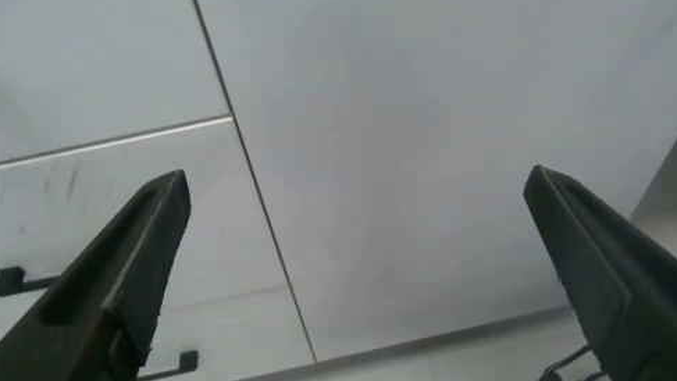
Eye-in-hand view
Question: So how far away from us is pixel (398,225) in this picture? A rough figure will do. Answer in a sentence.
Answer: The distance between the lens and pixel (398,225) is 44 cm.

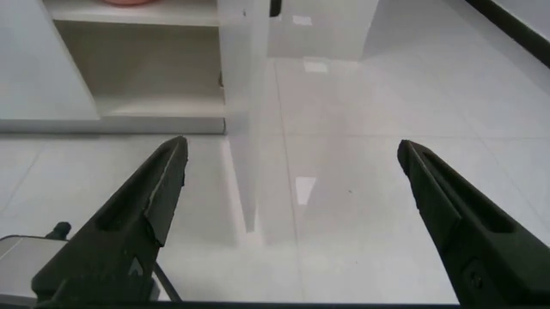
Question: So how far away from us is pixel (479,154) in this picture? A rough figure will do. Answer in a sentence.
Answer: The distance between the lens and pixel (479,154) is 107 cm.

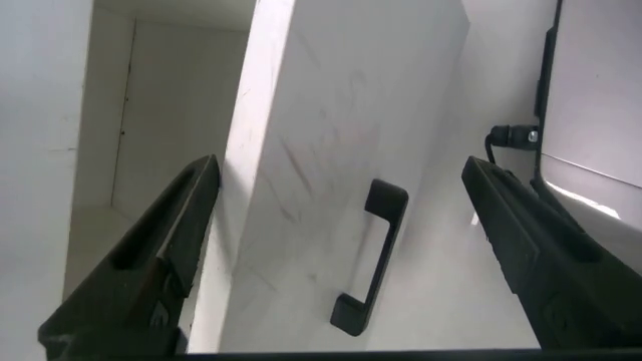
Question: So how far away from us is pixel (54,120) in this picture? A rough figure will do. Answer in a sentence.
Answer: The distance between the lens and pixel (54,120) is 19 cm.

